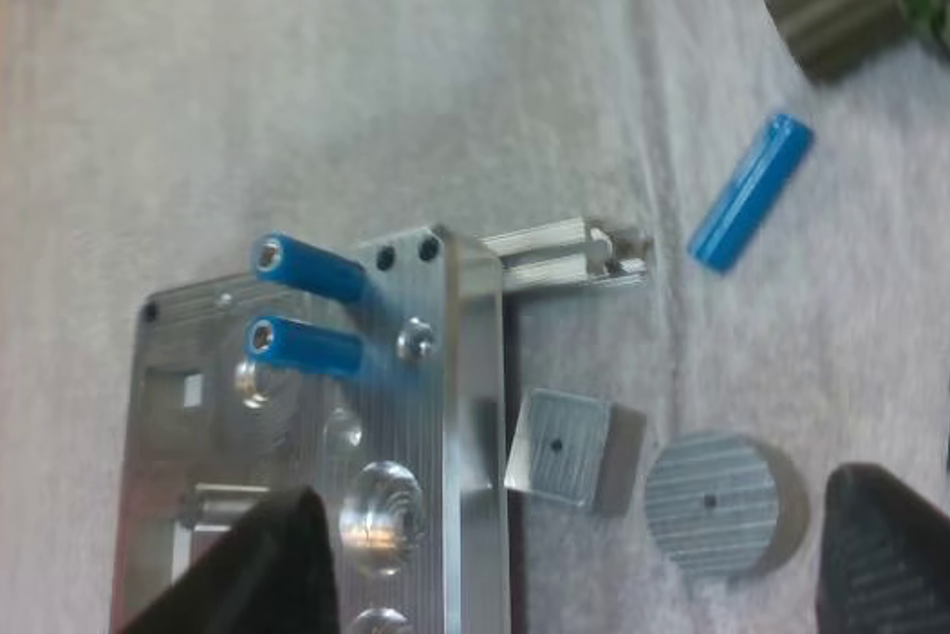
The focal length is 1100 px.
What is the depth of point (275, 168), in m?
0.583
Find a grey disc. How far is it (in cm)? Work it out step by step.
Position in the image: (725, 503)
Edge pixels: (645, 504), (806, 504)
Apparent span = 806 - 645 = 161 px
Real span ≈ 5.5 cm
Distance from the camera = focal length × real span / apparent span = 1100 × 5.5 / 161 = 37.6 cm
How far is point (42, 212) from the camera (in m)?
0.691
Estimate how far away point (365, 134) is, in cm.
55.4
